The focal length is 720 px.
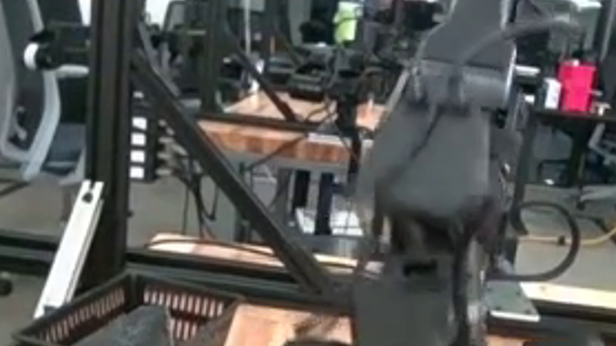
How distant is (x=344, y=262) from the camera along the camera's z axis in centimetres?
81.3

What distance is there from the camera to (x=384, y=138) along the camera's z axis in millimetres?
362

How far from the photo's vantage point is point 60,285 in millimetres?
658

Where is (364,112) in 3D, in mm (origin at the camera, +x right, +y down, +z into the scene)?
(153, -159, 1913)

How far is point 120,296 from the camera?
2.058ft

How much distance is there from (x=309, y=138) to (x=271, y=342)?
1131 millimetres

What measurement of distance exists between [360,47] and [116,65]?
1197mm

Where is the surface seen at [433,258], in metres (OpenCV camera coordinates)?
(0.062, 0.042, 0.351)

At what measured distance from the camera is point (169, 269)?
30.91 inches

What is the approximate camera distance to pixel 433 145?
35.3 cm

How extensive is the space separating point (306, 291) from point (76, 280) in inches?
8.75

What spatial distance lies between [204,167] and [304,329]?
18.2cm

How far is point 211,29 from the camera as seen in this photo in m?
2.057

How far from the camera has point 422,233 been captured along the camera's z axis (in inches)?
13.69

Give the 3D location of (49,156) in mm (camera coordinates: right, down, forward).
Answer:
(-938, -57, 2701)

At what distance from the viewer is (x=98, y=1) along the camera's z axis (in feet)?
2.254
